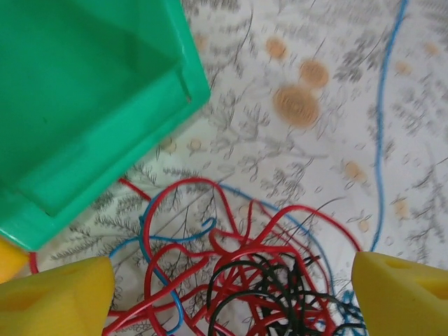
The separation between the fingertips and the green bin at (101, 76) measures 15 centimetres.
